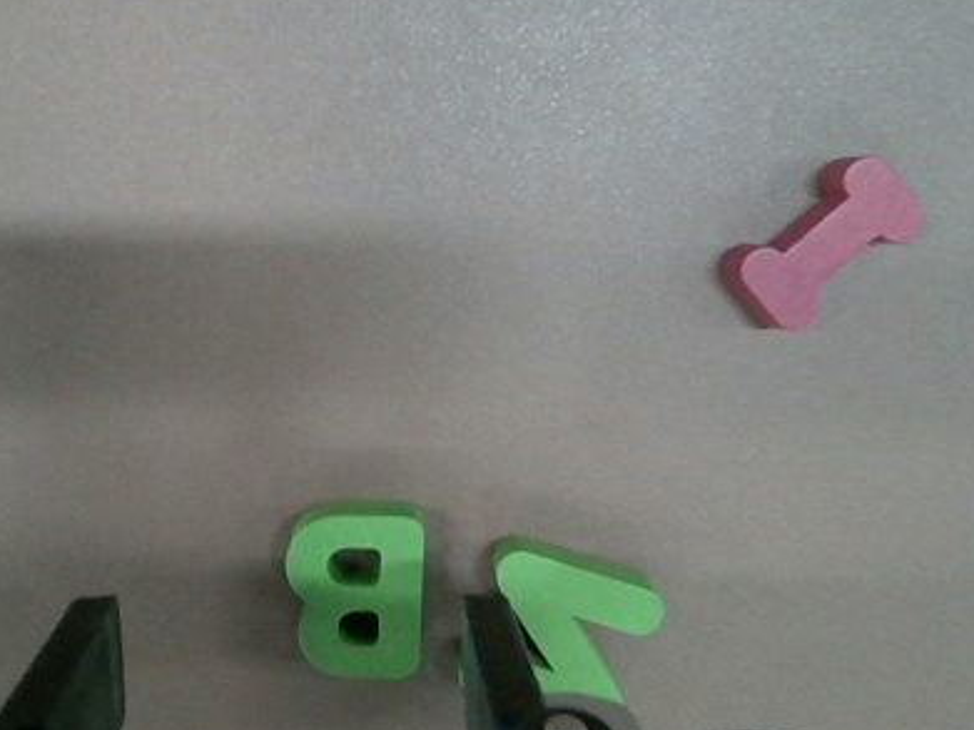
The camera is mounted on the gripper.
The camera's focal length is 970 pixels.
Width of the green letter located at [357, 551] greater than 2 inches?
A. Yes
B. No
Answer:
B. No
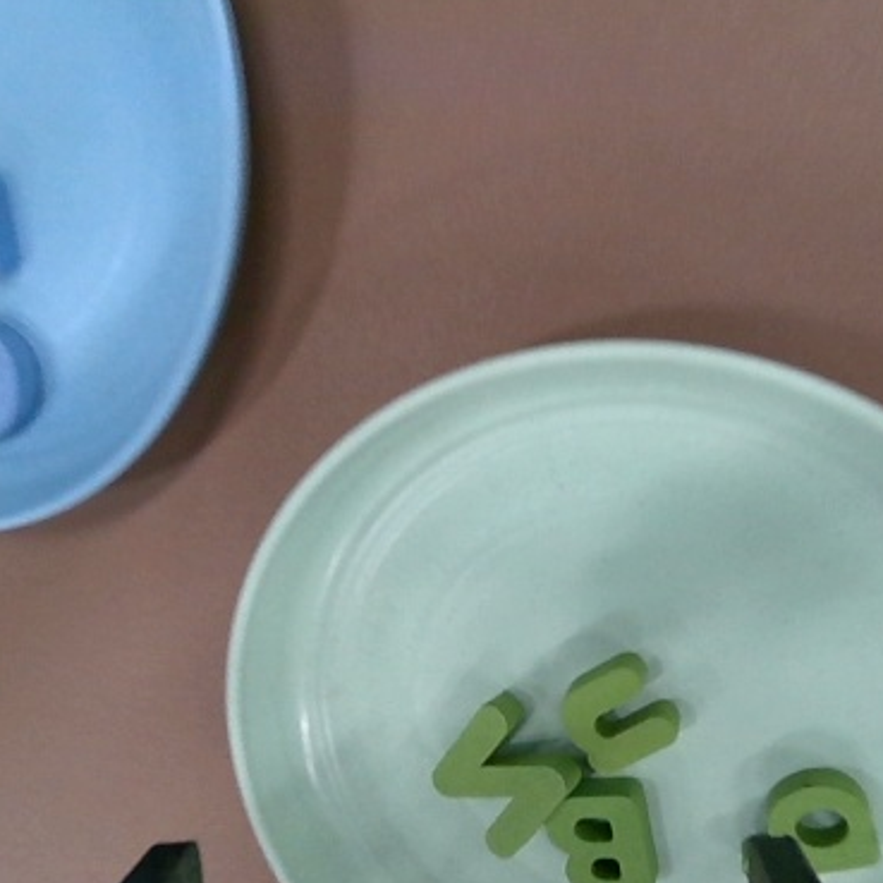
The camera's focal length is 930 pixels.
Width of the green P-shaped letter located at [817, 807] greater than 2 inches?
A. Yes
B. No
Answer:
B. No
